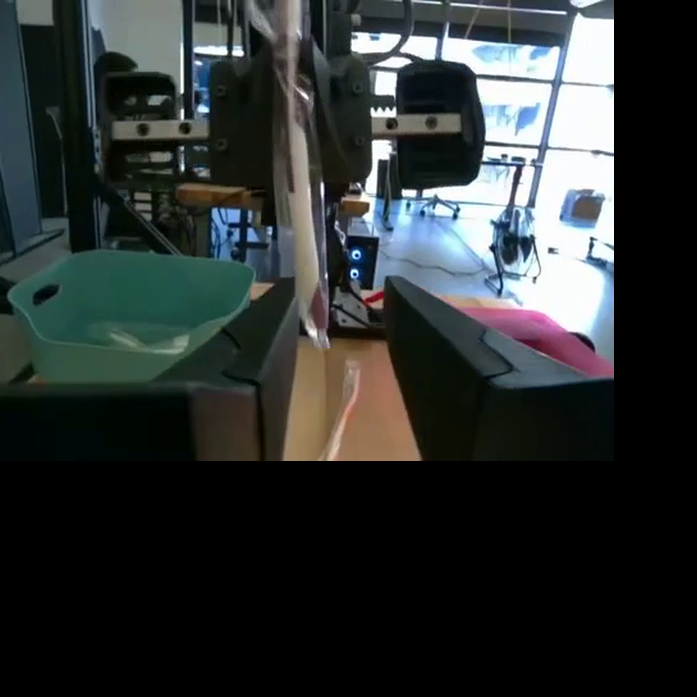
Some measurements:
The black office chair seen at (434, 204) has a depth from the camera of 4.85m.
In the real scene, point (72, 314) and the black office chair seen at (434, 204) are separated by 4.65m, point to point.
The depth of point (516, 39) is 4.11m.
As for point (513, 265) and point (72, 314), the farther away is point (513, 265).
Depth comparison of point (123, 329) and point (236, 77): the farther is point (123, 329).
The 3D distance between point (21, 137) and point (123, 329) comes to 3.19m.
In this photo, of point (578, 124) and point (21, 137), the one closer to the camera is point (21, 137).
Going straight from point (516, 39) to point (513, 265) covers 2.42m.
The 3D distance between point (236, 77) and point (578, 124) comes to 4.94m.
